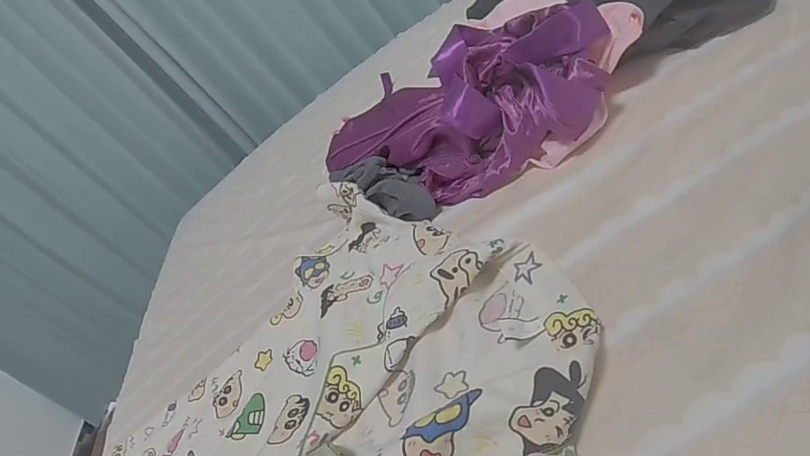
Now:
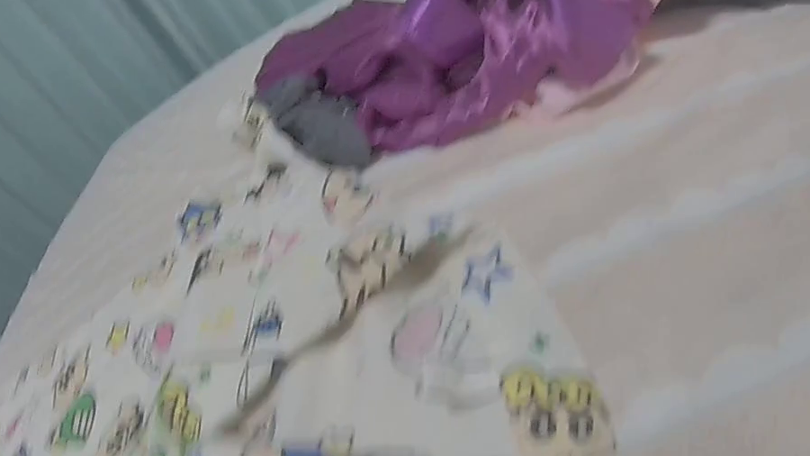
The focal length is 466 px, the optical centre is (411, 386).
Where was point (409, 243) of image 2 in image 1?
[481, 258]
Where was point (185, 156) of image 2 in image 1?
[270, 225]
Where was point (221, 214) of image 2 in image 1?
[329, 262]
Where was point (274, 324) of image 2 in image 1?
[402, 321]
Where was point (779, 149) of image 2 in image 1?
[699, 158]
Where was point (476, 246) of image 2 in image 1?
[519, 254]
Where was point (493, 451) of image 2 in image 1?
[547, 358]
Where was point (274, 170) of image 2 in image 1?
[367, 227]
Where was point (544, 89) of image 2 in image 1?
[546, 147]
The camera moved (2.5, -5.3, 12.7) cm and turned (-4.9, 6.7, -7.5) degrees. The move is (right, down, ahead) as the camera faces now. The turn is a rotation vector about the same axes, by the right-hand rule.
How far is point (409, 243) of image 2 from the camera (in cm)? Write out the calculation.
In image 1: (481, 258)
Lens distortion: small
With the camera's turn undone = (481, 258) rotated by (4.9, -6.7, 7.5) degrees = (446, 223)
Shift in x = 446 - 409 = 37 px
Pixels from centre = 446 - 411 = 35 px
Depth = (focal length * move right - pixels from centre * move ahead) / shift = (466 * 2.5 - 35 * 12.7) / 37 = (1165 - 444.5) / 37 = 720.5 / 37 = 19.5 cm
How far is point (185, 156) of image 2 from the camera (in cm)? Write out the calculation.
In image 1: (270, 225)
Lens distortion: too large to triangulate
Depth ~ 54.6 cm
